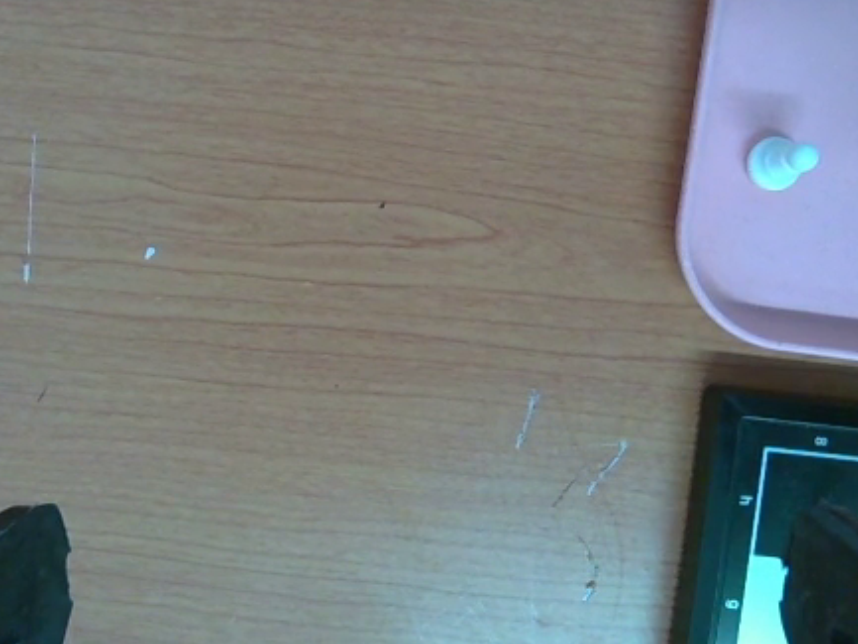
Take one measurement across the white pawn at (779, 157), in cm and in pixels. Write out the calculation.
Physical size: about 1.5 cm
Edges: (766, 139), (795, 179)
Apparent size = sqrt((795 - 766)^2 + (179 - 139)^2) = 49 px
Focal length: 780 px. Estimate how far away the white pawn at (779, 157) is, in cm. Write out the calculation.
Depth = focal length * physical size / apparent size = 780 * 1.5 / 49 = 23.9 cm
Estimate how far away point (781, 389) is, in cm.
24.0
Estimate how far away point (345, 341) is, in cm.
24.3
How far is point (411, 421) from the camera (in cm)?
24.4
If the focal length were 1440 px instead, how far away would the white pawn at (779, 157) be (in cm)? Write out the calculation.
Depth = focal length * physical size / apparent size = 1440 * 1.5 / 49 = 44.1 cm
